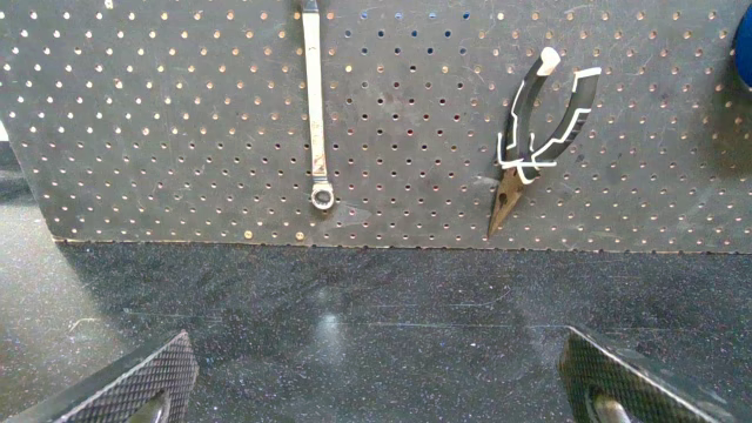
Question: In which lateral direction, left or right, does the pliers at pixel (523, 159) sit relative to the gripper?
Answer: right

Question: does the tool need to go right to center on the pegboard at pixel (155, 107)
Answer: Nope.

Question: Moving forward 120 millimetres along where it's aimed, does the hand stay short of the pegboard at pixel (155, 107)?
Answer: Yep.

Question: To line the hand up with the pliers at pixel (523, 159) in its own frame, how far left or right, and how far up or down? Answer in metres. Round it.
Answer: right: 0.12, down: 0.03

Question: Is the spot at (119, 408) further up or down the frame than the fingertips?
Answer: Down.

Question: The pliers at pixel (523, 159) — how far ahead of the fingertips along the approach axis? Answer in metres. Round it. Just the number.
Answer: 0.25

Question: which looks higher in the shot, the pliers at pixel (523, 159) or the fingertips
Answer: The pliers at pixel (523, 159).

